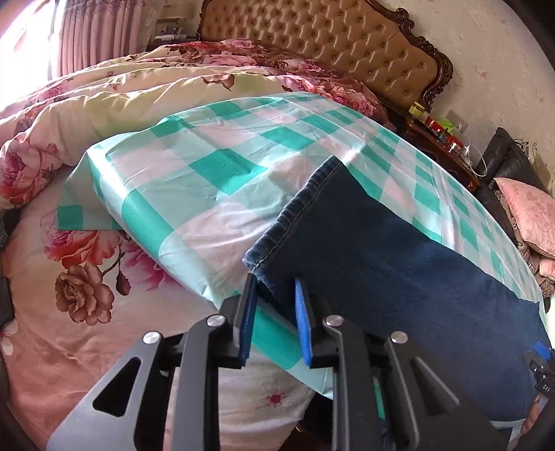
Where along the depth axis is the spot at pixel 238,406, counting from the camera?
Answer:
17.1 cm, roughly.
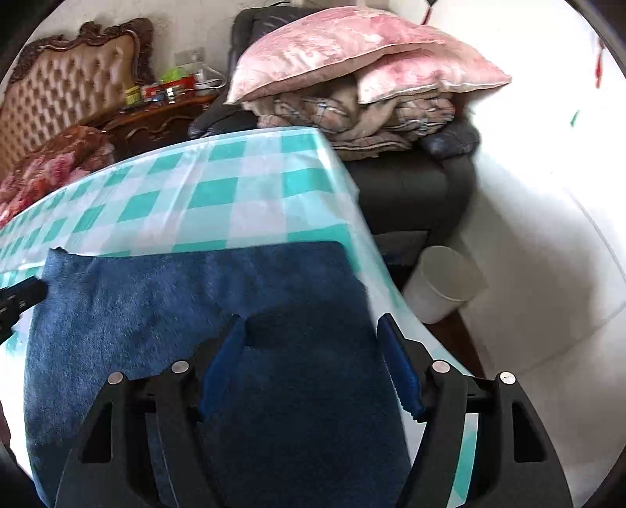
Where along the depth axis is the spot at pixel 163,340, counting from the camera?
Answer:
11.2 cm, roughly.
